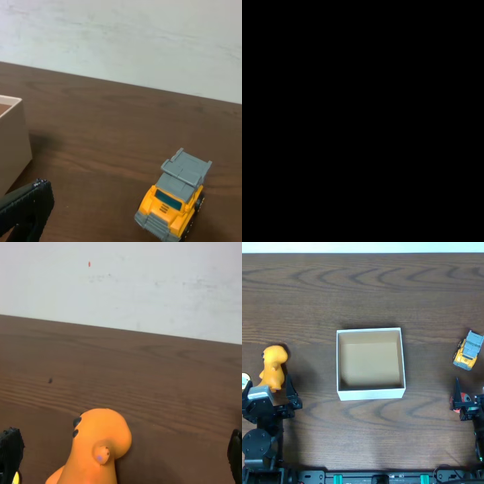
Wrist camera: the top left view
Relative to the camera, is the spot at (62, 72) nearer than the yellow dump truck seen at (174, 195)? No
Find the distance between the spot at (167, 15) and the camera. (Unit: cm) The camera is 50.6 cm from the spot at (167, 15).
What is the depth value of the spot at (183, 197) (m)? I'd say 0.223 m.
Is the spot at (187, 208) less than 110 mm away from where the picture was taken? No
